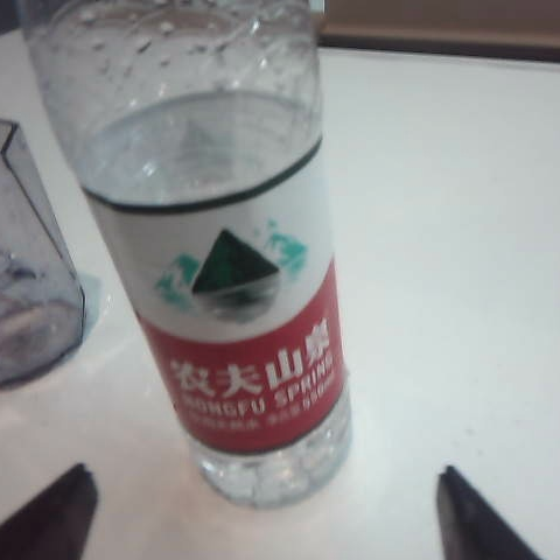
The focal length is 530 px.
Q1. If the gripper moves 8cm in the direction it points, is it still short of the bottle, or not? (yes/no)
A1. no

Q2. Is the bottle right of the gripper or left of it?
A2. left

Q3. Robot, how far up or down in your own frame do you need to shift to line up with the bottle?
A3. up 5.7cm

